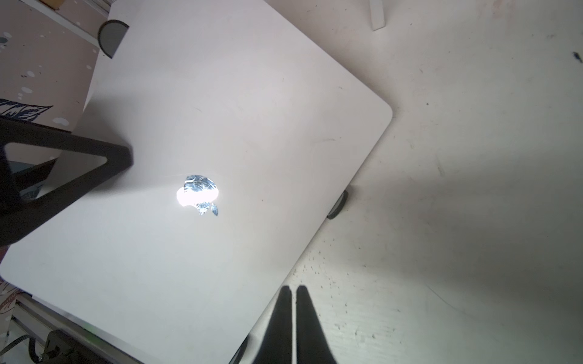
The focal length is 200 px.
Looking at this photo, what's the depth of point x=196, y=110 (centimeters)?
Approximately 16.6 centimetres.

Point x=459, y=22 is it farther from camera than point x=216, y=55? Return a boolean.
True

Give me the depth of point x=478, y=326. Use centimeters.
14.4 centimetres.

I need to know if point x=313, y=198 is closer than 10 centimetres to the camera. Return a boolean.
False

